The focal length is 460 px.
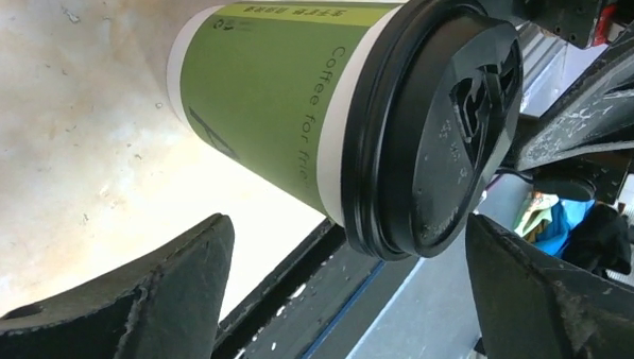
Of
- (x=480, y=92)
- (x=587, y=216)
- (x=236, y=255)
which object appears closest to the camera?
(x=480, y=92)

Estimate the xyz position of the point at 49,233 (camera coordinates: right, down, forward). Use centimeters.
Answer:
(-10.0, 2.0, 17.7)

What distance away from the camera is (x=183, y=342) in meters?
0.107

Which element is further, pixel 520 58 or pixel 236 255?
pixel 236 255

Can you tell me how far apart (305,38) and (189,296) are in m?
0.081

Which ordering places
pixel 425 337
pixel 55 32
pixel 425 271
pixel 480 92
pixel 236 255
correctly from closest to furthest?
pixel 480 92 < pixel 55 32 < pixel 236 255 < pixel 425 271 < pixel 425 337

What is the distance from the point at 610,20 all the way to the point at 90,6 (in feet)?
0.708

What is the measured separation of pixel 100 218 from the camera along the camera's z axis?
19.1 cm

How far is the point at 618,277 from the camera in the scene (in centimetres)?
83.2

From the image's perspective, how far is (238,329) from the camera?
287 millimetres

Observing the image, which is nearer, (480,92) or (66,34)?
(480,92)

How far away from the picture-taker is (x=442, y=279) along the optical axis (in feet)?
1.767

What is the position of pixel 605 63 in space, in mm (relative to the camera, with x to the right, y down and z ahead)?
(94, -38, 141)

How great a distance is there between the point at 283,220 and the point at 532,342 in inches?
7.98

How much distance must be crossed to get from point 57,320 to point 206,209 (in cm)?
16.5

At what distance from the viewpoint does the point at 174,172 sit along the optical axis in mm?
212

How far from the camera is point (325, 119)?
0.416 ft

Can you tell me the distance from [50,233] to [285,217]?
0.134 metres

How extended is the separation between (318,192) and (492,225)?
0.165 ft

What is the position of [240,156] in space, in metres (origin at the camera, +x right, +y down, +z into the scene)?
(-0.027, -0.008, 0.164)

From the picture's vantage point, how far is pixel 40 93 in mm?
159

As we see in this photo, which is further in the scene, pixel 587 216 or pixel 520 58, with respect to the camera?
pixel 587 216

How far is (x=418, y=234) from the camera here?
0.422 ft
